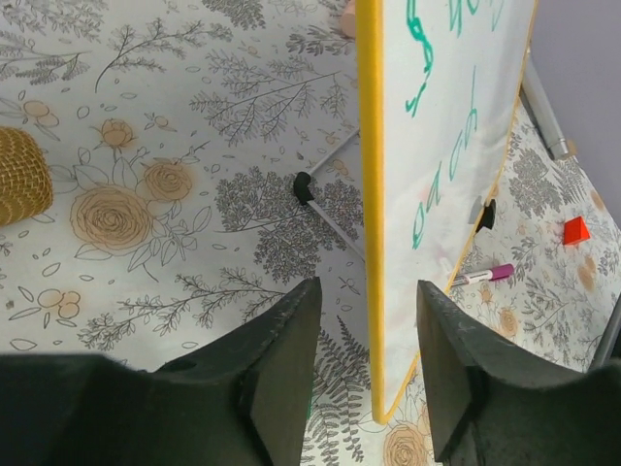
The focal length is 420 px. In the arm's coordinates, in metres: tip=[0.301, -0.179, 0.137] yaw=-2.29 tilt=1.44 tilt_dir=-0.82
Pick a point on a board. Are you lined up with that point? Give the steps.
Board: at (441, 49)
Spot straight below the gripper: (233, 362)
Error right in the picture ≈ 0.001 m
Error up in the picture ≈ 0.086 m
Picture right, in the arm's axes = (cos(yaw), sin(yaw)) = (cos(-2.29), sin(-2.29)) = (-0.659, -0.752)
Picture up, in the arm's axes = (-sin(yaw), cos(yaw)) = (0.752, -0.659)
Move = error right · picture right + error up · picture up = 0.001 · (-0.659, -0.752) + 0.086 · (0.752, -0.659) = (0.064, -0.057) m
Goal = tip + move = (0.301, -0.179) + (0.064, -0.057) = (0.365, -0.236) m
Length of the move = √(0.064² + (-0.057)²) = 0.086 m
Lined up (within 0.02 m)? 0.086 ≥ 0.02, so no
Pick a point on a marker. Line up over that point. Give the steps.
Marker: at (500, 272)
Spot straight below the gripper: (233, 362)
Error right in the picture ≈ 0.257 m
Error up in the picture ≈ 0.130 m
Picture right, in the arm's axes = (cos(yaw), sin(yaw)) = (cos(-2.29), sin(-2.29)) = (-0.659, -0.752)
Picture up, in the arm's axes = (-sin(yaw), cos(yaw)) = (0.752, -0.659)
Move = error right · picture right + error up · picture up = 0.257 · (-0.659, -0.752) + 0.130 · (0.752, -0.659) = (-0.072, -0.279) m
Goal = tip + move = (0.301, -0.179) + (-0.072, -0.279) = (0.229, -0.458) m
Length of the move = √((-0.072)² + (-0.279)²) = 0.288 m
Lined up before the move (within 0.02 m)? 0.288 ≥ 0.02, so no
